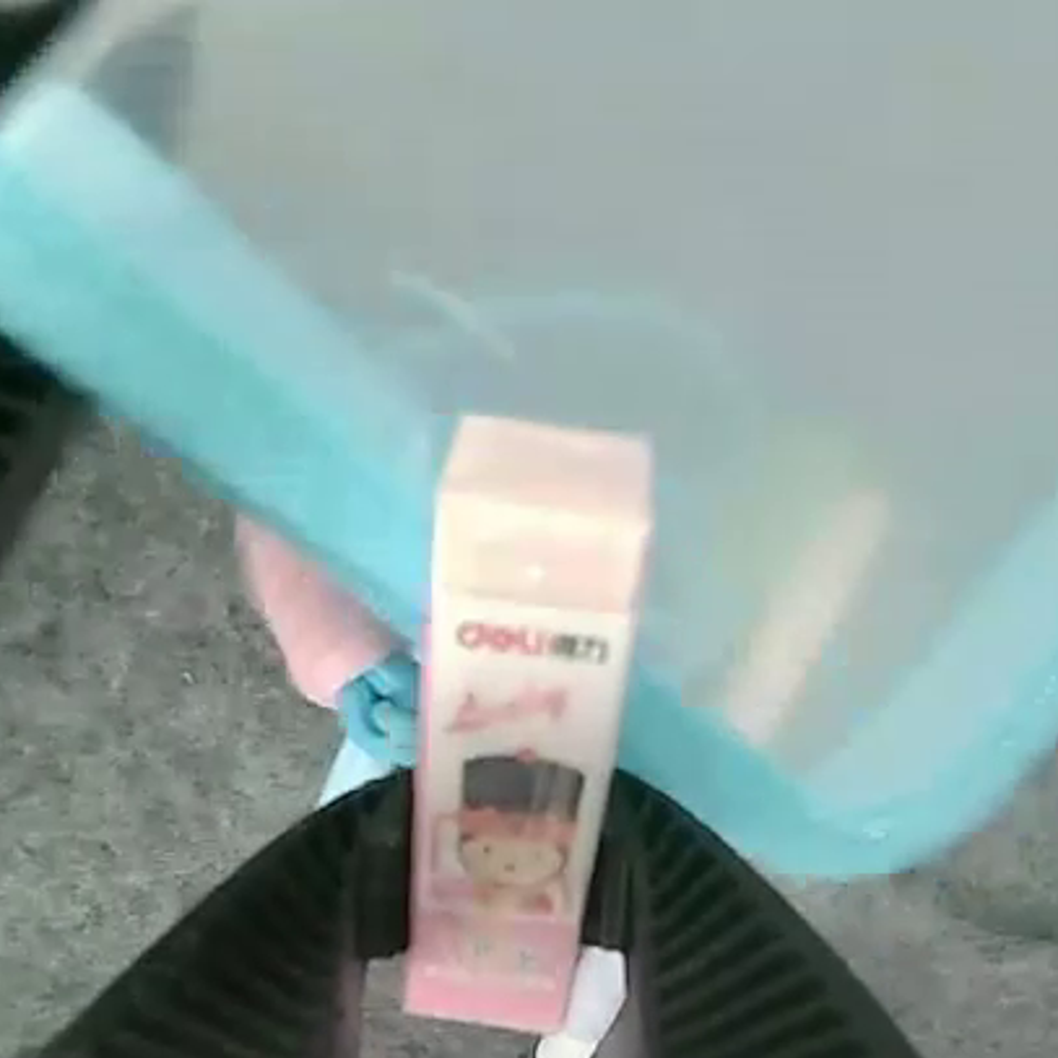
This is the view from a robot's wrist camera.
How wide must the gripper open to fit around the pink eraser box? Roughly is fine. -> 0.02 meters
